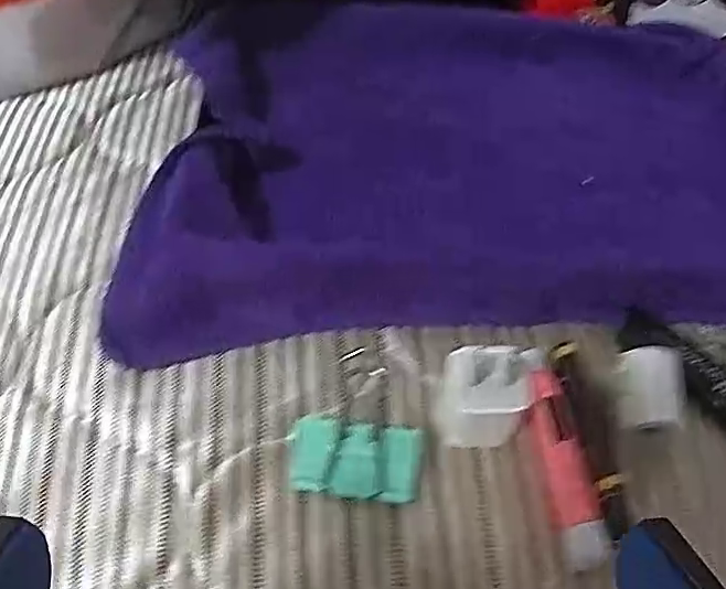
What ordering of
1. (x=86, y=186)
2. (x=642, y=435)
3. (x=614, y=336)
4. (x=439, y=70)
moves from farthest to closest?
(x=439, y=70) > (x=86, y=186) > (x=614, y=336) > (x=642, y=435)

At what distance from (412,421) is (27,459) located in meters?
0.147

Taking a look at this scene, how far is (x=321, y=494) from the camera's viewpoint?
22.8cm

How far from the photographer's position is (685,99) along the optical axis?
396 mm

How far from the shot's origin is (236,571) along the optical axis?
0.208 m

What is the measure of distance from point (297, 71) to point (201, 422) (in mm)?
223

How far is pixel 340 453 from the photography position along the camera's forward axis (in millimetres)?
227

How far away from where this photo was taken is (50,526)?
0.211m

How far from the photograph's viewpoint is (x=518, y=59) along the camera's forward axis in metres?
0.397

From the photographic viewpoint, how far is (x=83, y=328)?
0.879ft

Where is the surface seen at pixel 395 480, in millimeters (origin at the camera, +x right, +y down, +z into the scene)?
(11, 63, 225)

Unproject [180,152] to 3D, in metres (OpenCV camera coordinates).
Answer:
(-0.078, -0.061, 0.279)

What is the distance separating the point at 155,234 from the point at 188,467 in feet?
0.297

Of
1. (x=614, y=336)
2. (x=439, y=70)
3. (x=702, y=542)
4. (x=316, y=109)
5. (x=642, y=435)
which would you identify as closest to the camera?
(x=702, y=542)

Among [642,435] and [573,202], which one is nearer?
[642,435]

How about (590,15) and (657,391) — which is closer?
(657,391)

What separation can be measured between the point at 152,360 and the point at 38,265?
0.086m

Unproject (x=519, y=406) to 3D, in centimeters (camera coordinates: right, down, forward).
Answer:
(5.4, 3.8, 22.7)

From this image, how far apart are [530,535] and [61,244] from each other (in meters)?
0.241

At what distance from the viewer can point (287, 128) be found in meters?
0.349

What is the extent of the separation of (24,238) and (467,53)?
0.273 meters

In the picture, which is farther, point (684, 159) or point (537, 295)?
point (684, 159)

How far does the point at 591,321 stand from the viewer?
0.280 metres
